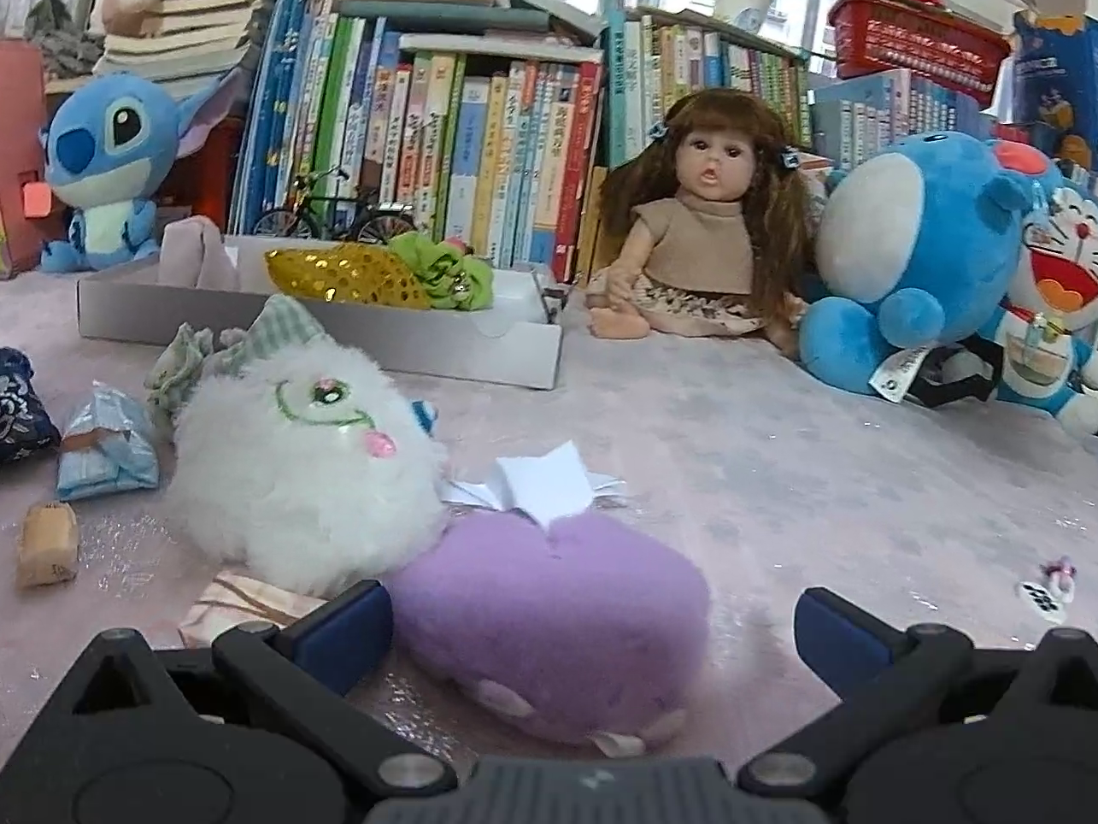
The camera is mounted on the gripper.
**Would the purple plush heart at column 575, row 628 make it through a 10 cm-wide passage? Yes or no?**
yes

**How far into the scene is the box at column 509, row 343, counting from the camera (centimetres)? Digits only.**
33

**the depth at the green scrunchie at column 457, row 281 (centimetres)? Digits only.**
44

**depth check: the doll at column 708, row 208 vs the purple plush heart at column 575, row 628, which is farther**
doll

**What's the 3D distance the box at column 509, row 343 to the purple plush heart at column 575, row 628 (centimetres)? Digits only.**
22

